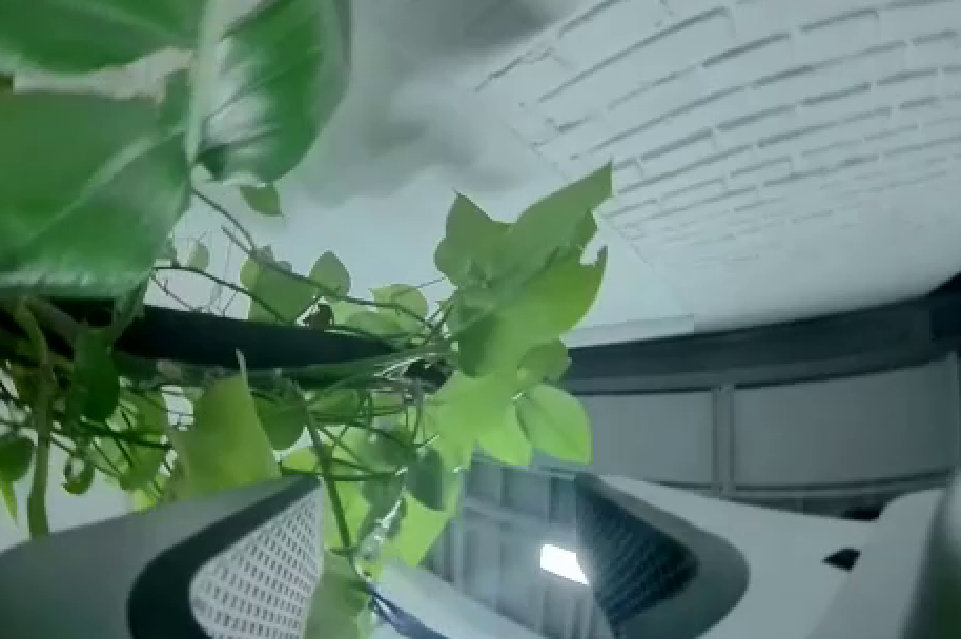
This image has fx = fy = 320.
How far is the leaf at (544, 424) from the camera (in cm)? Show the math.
Physical size ≈ 12.3 cm
Endpoints: (520, 424), (587, 424)
Apparent size = 587 - 520 = 67 px
Distance from the camera = focal length * physical size / apparent size = 320 * 12.3 / 67 = 58.7 cm
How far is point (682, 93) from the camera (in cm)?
30.6
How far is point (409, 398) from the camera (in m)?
0.507
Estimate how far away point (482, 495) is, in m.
2.945
